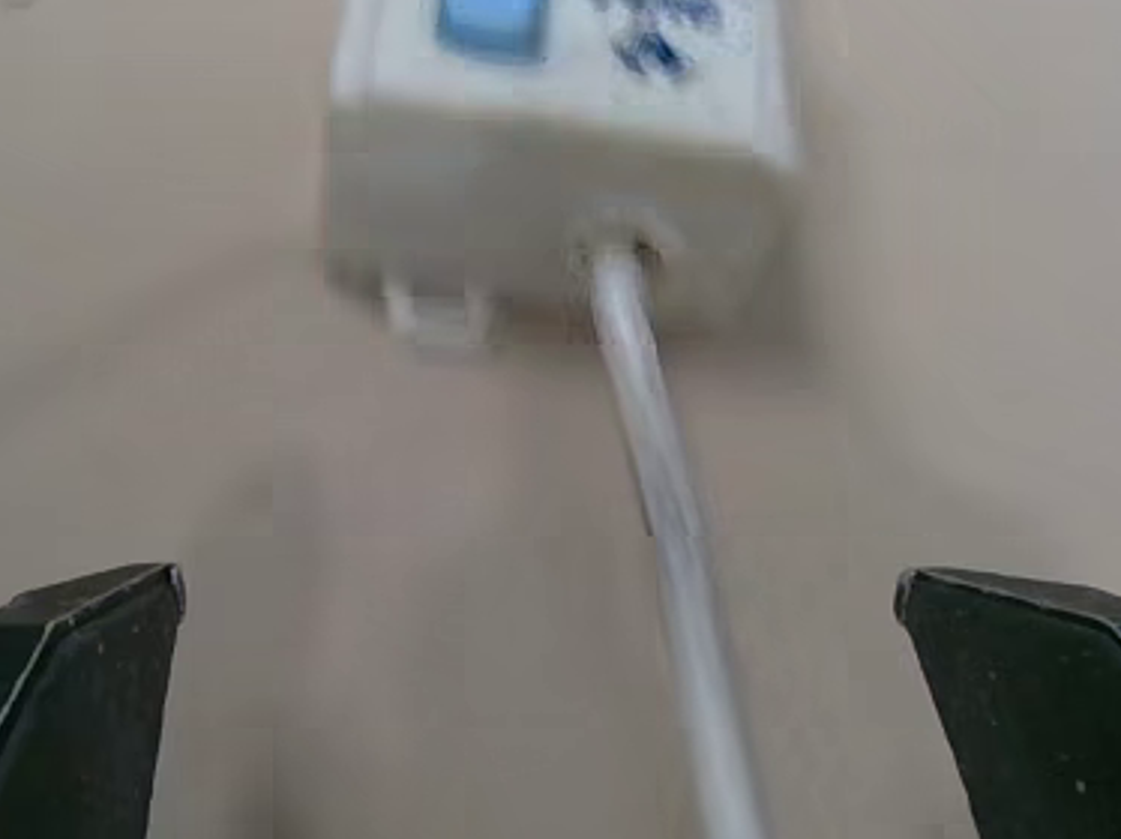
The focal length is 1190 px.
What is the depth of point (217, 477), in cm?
15.8
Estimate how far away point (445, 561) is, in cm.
15.7
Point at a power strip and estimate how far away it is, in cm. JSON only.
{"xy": [561, 85], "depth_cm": 14.8}
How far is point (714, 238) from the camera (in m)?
0.161
